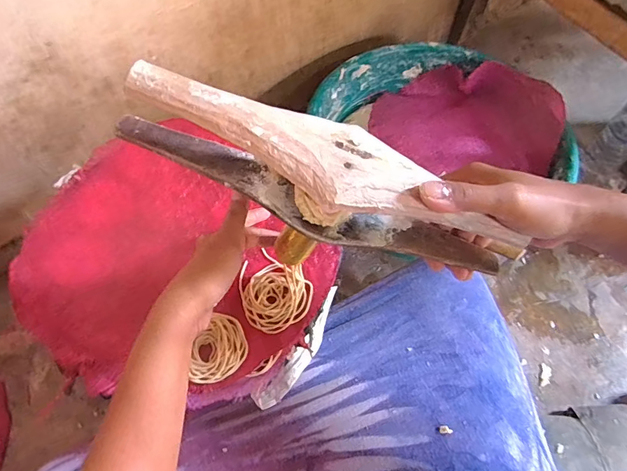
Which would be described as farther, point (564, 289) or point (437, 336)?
point (564, 289)

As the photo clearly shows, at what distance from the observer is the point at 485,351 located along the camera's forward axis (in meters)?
0.485

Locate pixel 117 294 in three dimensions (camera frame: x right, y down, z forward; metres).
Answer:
(-0.210, 0.063, 0.454)

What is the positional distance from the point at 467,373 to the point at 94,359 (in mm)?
394

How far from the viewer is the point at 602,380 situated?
2.225 feet

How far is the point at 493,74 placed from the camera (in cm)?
79.0

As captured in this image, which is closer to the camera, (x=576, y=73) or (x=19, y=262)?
(x=19, y=262)

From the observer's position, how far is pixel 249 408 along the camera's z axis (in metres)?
0.473

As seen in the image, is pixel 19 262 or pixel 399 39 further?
pixel 399 39

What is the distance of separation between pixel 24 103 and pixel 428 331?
599mm

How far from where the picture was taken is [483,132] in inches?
32.96

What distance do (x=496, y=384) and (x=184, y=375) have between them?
339 millimetres

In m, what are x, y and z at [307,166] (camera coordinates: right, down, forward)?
(-0.004, -0.045, 0.277)

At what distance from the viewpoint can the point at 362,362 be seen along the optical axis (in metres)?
0.488

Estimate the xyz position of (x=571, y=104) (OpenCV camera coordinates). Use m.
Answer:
(0.620, -0.315, 1.019)

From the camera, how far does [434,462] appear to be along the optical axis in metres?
0.444

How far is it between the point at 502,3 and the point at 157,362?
3.941 feet

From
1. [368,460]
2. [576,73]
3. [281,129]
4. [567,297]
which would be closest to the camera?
[281,129]

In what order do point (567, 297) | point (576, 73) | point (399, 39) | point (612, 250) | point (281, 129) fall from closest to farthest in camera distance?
1. point (281, 129)
2. point (612, 250)
3. point (567, 297)
4. point (399, 39)
5. point (576, 73)

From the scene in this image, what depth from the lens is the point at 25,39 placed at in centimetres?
51.2

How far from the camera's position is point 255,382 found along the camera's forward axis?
0.419 m

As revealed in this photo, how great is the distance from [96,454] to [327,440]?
0.244 m

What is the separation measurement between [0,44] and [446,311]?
61.7 centimetres
